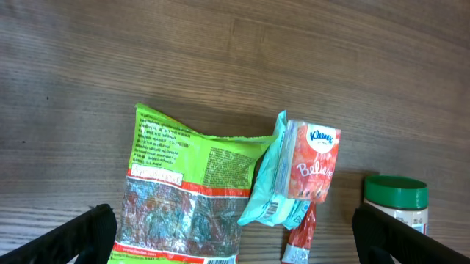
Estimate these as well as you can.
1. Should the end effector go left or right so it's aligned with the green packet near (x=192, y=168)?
Left
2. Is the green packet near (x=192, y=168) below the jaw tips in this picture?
No
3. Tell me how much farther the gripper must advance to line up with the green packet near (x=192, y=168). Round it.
About 5 in
